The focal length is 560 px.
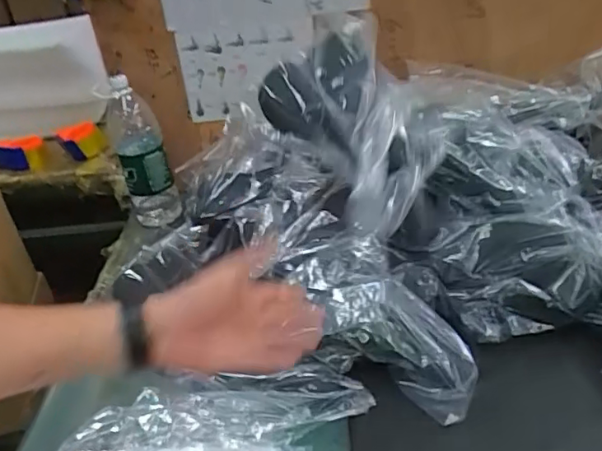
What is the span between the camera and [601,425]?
2.168ft

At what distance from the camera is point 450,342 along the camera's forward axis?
684mm

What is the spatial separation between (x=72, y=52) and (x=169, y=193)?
1.535ft

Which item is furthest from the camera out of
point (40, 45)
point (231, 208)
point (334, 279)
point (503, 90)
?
point (40, 45)

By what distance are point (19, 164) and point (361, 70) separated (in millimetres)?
997

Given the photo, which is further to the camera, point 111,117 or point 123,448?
point 111,117

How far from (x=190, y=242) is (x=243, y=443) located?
36.6cm

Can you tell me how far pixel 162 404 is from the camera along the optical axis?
29.83 inches

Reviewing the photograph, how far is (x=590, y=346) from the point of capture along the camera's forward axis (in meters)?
0.757

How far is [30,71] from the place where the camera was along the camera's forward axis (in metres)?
1.438

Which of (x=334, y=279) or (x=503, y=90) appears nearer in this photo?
(x=334, y=279)

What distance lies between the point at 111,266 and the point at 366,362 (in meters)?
0.581

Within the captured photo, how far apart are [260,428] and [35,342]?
35.2cm

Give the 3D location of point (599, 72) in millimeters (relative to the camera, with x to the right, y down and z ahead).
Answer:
(603, -309, 1124)

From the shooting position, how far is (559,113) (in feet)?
3.406

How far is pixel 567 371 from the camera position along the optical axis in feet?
2.367

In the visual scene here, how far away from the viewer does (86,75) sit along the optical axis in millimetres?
1373

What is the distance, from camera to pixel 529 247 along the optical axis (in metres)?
0.777

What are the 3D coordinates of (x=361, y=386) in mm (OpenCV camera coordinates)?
(79, 211, 730)

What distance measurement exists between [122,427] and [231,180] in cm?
43.7

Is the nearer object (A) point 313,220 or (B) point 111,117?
(A) point 313,220

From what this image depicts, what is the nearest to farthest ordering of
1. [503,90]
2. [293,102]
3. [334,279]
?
[293,102] → [334,279] → [503,90]

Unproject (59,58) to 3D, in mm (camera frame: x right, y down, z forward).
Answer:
(-605, -420, 1392)
